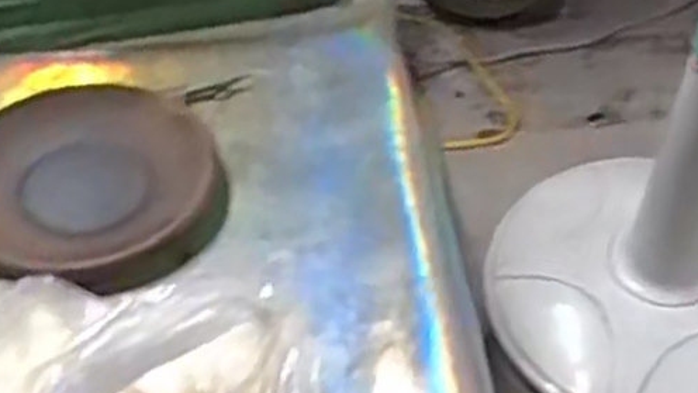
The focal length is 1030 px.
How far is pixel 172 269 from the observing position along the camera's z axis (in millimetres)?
435

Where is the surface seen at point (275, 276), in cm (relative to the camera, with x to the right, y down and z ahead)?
(-3.1, 3.4, 43.8)

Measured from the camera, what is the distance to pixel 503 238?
108.9 cm

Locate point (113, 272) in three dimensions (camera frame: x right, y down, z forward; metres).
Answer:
(-0.096, 0.031, 0.427)

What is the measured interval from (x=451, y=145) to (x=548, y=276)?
0.26 meters

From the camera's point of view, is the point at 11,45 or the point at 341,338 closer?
the point at 341,338

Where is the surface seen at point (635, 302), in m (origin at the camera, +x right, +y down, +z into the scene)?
(0.289, 0.106, 1.017)

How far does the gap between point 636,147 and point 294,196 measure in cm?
94.3

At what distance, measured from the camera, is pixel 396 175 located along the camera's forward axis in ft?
1.54

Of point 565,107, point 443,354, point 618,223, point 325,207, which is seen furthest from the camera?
point 565,107

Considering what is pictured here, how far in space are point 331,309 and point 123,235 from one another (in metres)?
0.10

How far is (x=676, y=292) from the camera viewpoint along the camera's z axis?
1.02 meters

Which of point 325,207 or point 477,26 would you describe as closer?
point 325,207

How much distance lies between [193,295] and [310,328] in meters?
0.06

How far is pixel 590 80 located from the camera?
1.41 m

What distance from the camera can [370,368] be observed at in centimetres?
39.9

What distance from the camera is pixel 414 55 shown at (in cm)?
136.4

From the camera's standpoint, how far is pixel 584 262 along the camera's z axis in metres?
1.06

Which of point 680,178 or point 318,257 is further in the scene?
point 680,178

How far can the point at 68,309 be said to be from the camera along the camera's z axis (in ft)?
1.25

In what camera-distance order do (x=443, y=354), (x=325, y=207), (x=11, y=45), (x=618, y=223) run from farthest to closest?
1. (x=618, y=223)
2. (x=11, y=45)
3. (x=325, y=207)
4. (x=443, y=354)

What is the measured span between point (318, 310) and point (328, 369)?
2.8 cm

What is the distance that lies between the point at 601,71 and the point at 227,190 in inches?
41.88
